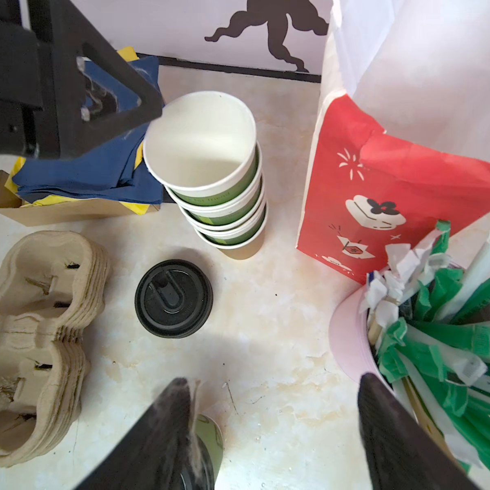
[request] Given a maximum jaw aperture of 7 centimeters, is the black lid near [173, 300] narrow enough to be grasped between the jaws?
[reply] No.
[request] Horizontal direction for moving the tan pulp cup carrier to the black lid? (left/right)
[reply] Right.
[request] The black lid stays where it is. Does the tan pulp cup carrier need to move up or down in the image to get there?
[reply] Up.
